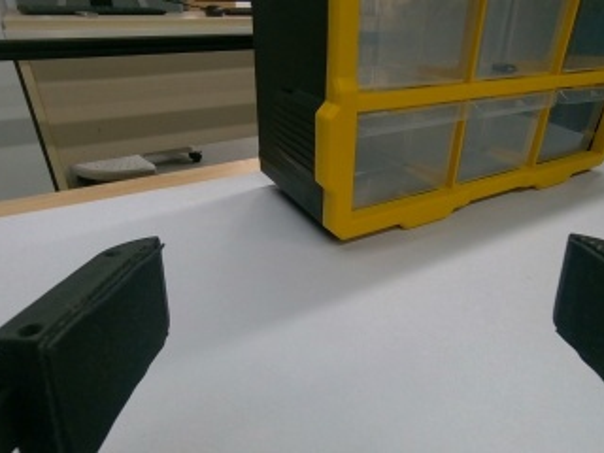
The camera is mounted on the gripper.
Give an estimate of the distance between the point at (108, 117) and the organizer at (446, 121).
Just about 119.7 cm.
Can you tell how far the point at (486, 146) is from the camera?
Looks like 38.4 cm.
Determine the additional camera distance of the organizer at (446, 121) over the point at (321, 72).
Around 4.7 cm, I think.
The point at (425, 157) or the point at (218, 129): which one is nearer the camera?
The point at (425, 157) is in front.
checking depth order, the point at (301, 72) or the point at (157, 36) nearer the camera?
the point at (301, 72)
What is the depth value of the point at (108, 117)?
126.2 cm, roughly.
